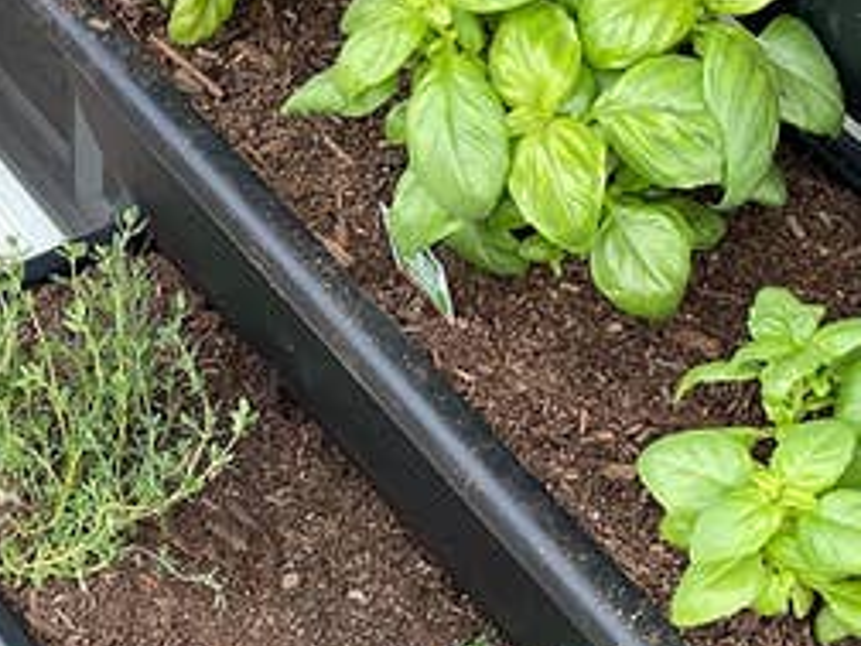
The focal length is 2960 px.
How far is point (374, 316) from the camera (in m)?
1.42
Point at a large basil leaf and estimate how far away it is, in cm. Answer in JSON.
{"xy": [739, 107], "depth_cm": 128.2}
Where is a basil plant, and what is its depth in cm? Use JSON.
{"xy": [582, 80], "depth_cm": 133.7}
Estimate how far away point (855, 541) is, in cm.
126.2
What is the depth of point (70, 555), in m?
1.65
